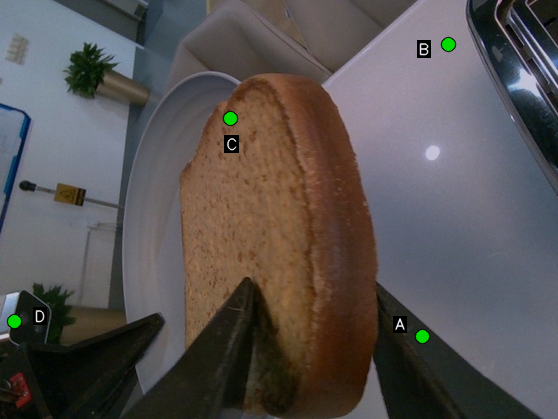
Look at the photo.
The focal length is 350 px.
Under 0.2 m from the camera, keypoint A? Yes.
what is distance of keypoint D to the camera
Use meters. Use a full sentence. Seen from the camera, keypoint D lies at a depth of 0.242 m.
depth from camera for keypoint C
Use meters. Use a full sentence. Keypoint C has a depth from the camera of 0.126 m.
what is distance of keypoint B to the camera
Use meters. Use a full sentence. Keypoint B appears at a camera distance of 0.469 m.
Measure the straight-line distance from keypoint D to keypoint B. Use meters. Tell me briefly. Straight-line distance, keypoint D to keypoint B: 0.565 m.
